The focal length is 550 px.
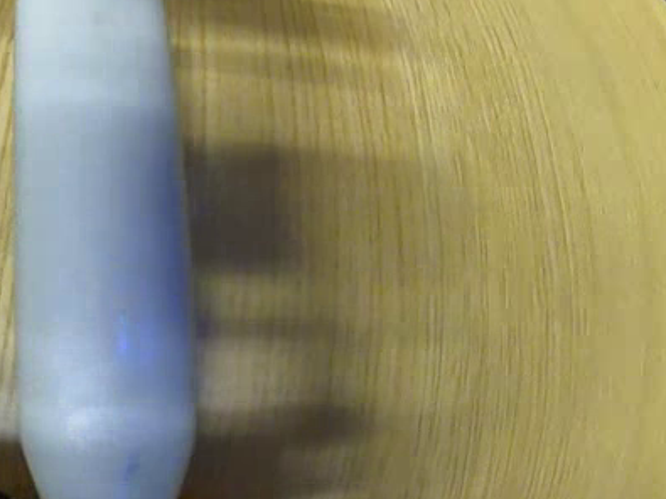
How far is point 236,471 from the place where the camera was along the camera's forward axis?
0.160 meters

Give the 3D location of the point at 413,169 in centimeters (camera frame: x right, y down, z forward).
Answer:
(3.4, -3.4, 21.2)

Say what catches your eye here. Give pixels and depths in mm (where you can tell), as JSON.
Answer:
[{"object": "broom", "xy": [102, 289]}, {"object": "wooden desktop", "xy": [498, 236], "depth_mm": 222}]

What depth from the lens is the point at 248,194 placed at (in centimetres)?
18.3

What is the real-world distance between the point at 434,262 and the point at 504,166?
6.7 cm

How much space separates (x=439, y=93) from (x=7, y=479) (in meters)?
0.236

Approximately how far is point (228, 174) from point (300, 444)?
105 mm

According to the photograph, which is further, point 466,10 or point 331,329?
point 466,10

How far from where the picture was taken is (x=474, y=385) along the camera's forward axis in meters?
0.203

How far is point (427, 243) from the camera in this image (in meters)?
0.206

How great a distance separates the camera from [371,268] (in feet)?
0.638

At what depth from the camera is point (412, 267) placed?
0.201 meters

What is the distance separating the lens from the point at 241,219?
0.179 m

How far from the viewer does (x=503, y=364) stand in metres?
0.210

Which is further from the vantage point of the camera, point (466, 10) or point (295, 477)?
point (466, 10)

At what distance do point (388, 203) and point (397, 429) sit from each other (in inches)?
3.55

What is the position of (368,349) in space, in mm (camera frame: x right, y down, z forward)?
(14, 38, 186)
